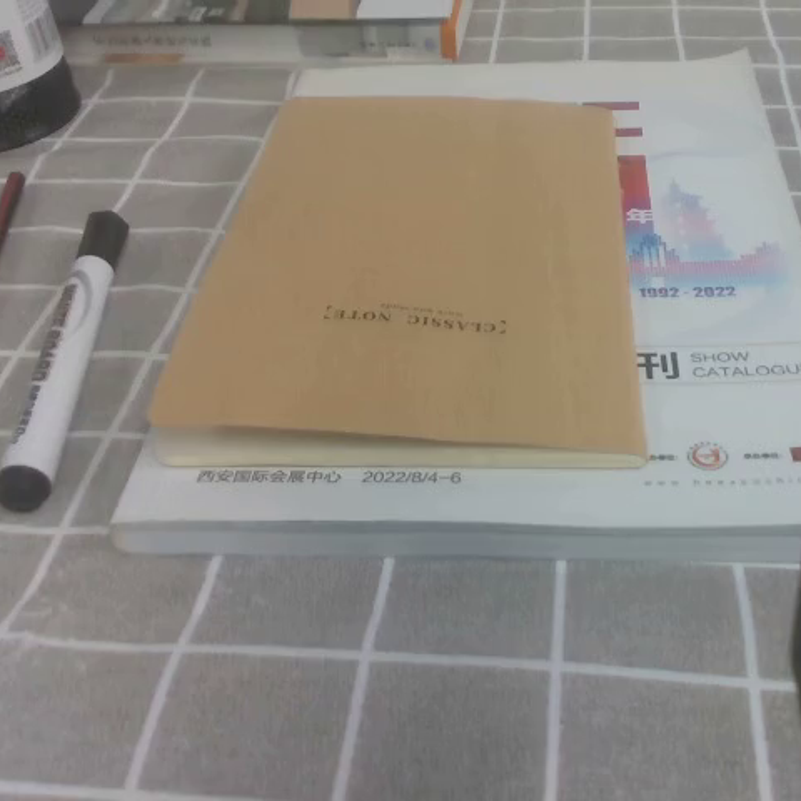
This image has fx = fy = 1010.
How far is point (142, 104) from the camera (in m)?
0.489
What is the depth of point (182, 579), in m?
0.273
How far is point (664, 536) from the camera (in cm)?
26.9
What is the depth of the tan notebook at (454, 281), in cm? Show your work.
True size ≈ 14.0 cm
Opposite edges: (204, 278), (628, 284)
Size in the image = √((628 − 204)² + (284 − 278)²) = 424 px
Depth = focal length × true size ÷ size in the image = 1010 × 14.0 ÷ 424 = 33.3 cm
